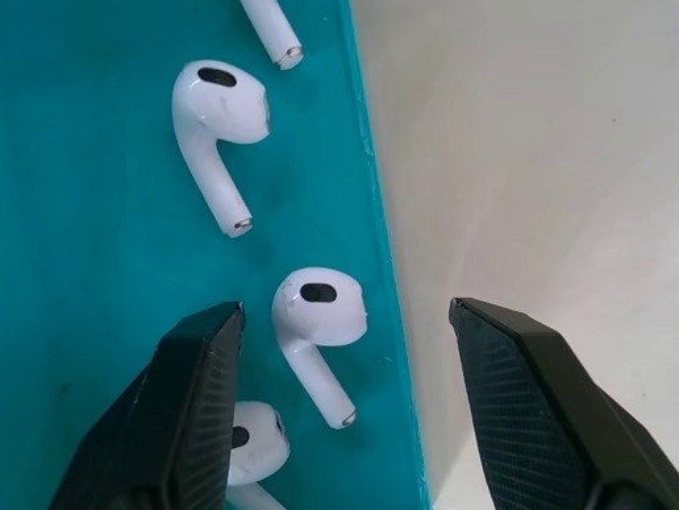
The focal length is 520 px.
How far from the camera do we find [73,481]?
0.06 metres

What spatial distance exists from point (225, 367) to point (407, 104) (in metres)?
0.07

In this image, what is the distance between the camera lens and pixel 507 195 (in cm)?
11.6

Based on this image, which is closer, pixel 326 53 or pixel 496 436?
pixel 496 436

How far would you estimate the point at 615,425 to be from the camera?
6.4cm

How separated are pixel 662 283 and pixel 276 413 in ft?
0.30

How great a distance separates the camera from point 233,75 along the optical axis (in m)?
0.10

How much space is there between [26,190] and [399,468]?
0.328ft

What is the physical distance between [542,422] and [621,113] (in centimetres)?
8.2

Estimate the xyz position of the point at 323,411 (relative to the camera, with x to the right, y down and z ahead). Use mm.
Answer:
(-3, 33, 107)

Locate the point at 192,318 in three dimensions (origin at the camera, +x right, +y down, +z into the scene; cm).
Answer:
(-2.6, 1.1, 9.2)

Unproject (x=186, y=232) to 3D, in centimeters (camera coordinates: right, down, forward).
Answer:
(-3.3, -0.5, 11.0)

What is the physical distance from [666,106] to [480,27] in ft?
0.15

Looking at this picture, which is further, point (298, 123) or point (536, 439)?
point (298, 123)

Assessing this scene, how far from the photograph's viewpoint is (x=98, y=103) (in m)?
0.11

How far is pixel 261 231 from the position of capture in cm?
11.1

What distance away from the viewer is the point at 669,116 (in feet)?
0.39

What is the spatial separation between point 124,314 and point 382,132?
68 mm

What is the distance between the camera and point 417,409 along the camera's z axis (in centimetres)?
11.3

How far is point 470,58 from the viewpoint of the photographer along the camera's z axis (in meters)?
0.11
